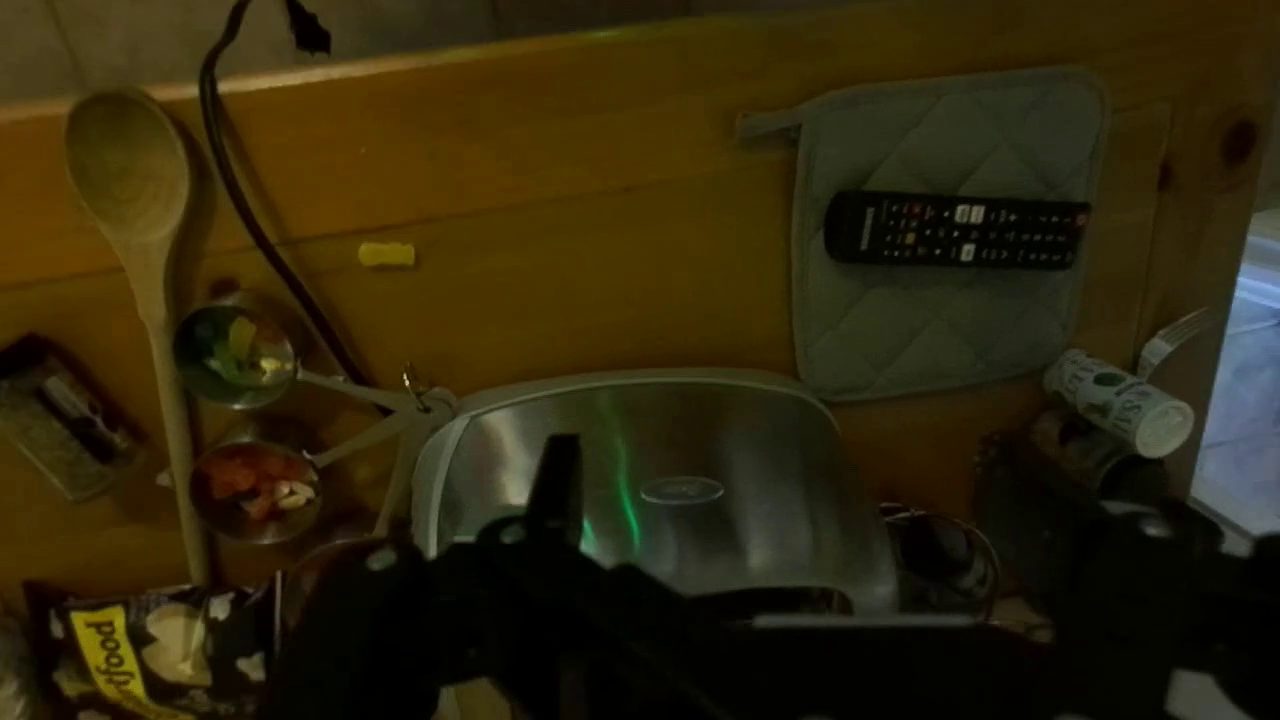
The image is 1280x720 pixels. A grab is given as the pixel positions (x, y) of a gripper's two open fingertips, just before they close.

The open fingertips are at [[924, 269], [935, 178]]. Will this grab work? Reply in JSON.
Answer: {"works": true}

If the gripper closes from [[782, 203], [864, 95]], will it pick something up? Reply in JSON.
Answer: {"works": false, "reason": "misses"}

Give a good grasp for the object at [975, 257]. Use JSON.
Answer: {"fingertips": [[937, 273], [961, 174]]}

